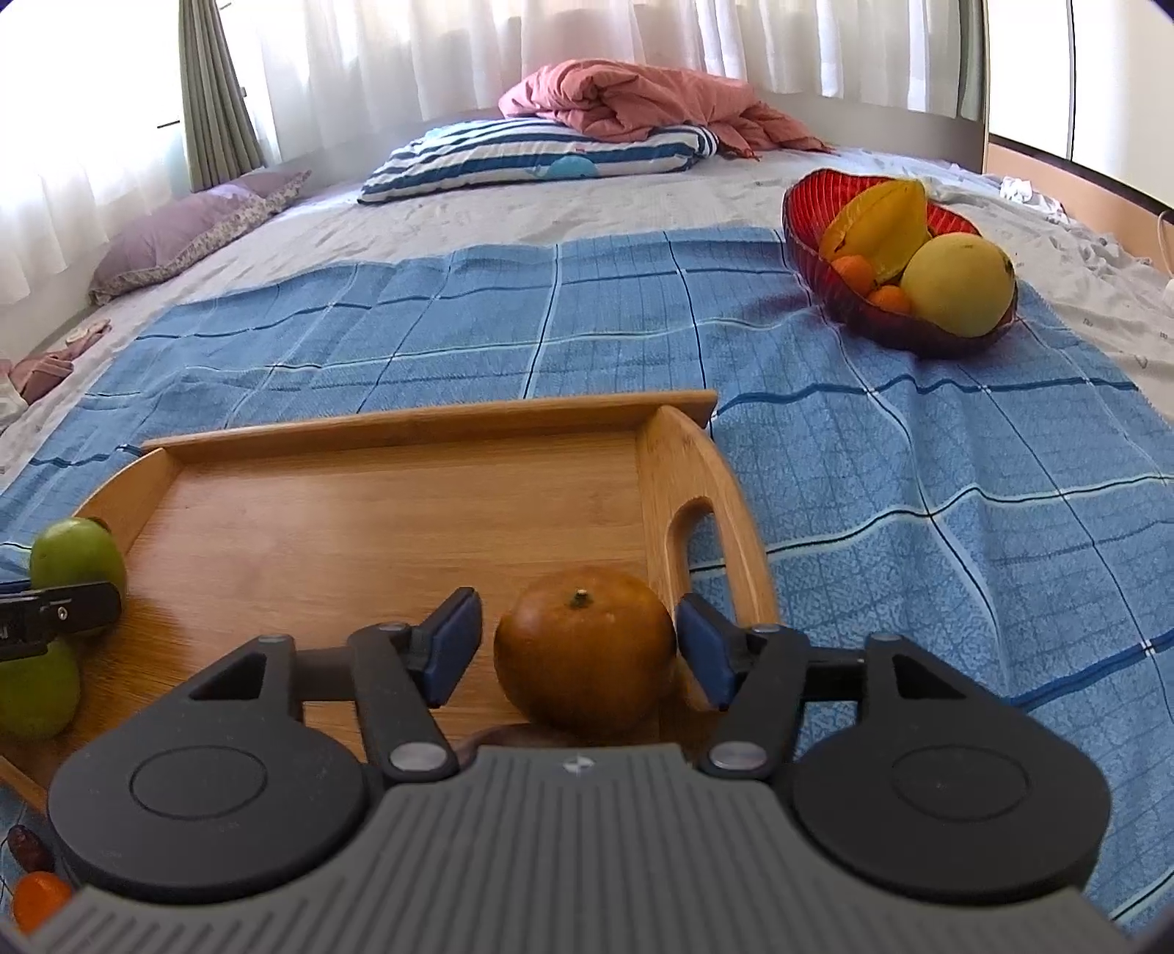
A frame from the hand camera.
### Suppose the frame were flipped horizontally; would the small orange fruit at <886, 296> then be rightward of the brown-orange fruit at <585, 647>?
No

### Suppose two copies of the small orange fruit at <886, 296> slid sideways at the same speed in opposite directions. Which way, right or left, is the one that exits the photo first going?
Right

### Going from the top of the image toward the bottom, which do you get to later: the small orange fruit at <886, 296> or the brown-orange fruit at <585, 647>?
The brown-orange fruit

